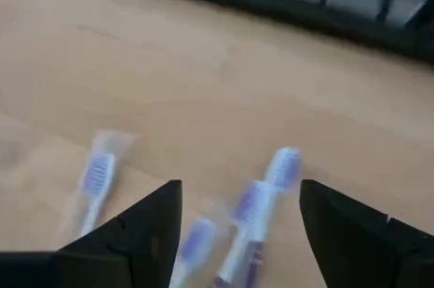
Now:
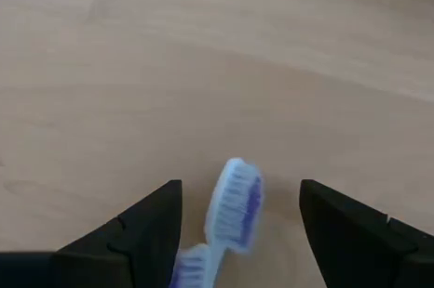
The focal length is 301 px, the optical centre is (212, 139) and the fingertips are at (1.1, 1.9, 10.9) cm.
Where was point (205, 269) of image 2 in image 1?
[263, 202]
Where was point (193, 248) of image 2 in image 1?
[260, 181]
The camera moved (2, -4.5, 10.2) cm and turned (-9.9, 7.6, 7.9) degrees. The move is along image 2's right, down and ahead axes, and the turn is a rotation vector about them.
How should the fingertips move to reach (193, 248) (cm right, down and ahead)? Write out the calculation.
Match in image 1: (260, 181)
Lens distortion: small
Without the rotation = (260, 181) rotated by (9.9, -7.6, -7.9) degrees = (221, 124)
Parallax in y = 124 - 248 = -124 px
Pixels from centre = 124 - 139 = -15 px
Depth = (focal length * move down - pixels from centre * move ahead) / parallax = (301 * (-4.5) - (-15) * 10.2) / (-124) = (-1354.5 - (-153)) / (-124) = -1201.5 / (-124) = 9.7 cm
Right of the camera = (x - centre x) * depth / focal length = (193 - 212) * 9.7 / 301 = -0.6 cm
Down from the camera = (y - centre y) * depth / focal length = (248 - 139) * 9.7 / 301 = 3.5 cm
Offset = (right, down, depth) - fingertips = (-0.6, 3.5, 9.7) - (1.1, 1.9, 10.9) = (-1.7, 1.6, -1.2) cm
Would closing now pinch that exact spot? maybe
